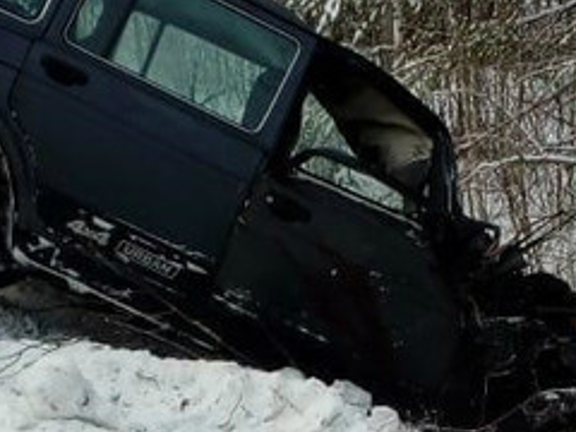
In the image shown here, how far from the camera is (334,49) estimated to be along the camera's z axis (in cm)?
524

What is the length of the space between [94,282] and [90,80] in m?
0.94

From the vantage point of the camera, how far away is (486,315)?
530cm

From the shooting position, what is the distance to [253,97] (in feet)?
16.8

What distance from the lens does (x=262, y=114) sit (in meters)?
5.12

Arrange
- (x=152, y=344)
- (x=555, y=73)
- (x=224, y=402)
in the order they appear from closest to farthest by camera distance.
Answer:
(x=224, y=402)
(x=152, y=344)
(x=555, y=73)

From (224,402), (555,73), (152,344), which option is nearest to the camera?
(224,402)

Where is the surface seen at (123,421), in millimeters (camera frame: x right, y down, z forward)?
(-660, 831, 4415)

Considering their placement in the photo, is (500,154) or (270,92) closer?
(270,92)

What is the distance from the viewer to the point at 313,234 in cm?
504

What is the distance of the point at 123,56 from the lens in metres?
5.15

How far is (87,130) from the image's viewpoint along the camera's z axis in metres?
5.10

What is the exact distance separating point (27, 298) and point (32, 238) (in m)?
0.85

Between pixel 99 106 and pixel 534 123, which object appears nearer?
pixel 99 106

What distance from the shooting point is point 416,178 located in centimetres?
565

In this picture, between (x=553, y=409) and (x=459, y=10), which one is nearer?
(x=553, y=409)

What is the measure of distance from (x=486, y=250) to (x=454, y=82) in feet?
16.6

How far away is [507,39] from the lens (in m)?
9.58

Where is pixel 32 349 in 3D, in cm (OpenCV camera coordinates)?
(-117, 62, 510)

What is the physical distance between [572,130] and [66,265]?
5.57 metres

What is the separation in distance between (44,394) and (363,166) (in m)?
1.77

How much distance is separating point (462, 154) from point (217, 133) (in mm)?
5243

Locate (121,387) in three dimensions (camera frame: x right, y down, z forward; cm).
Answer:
(-70, 73, 464)
